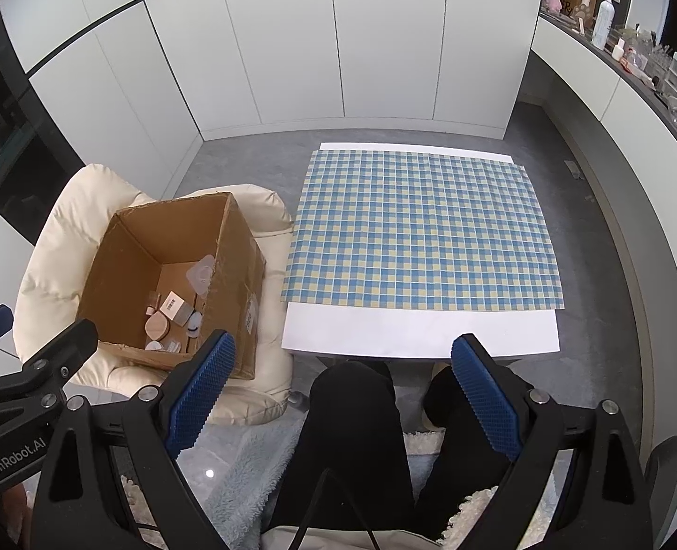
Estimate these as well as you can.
The blue-and-yellow checked cloth at column 422, row 236 appears at a camera distance of 58.3 centimeters.
The Euclidean distance from the blue-and-yellow checked cloth at column 422, row 236 to the white counter at column 414, row 334 measures 20.8 centimeters.
The camera is separated from the white counter at column 414, row 334 by 49.8 centimeters.
From the lens, the spot at column 431, row 472 is about 39.4 centimeters away.
Behind the spot at column 105, row 207, at a greater camera distance, sits the spot at column 299, row 172, by 80.6 centimeters.
Relative to the camera, the spot at column 460, row 273 sits at a depth of 53.8 centimeters.
When the spot at column 346, row 229 and the spot at column 376, row 336 are compared by distance to the camera, the closer is the spot at column 376, row 336.
The spot at column 179, row 246 has a depth from the camera of 58.5 centimeters.
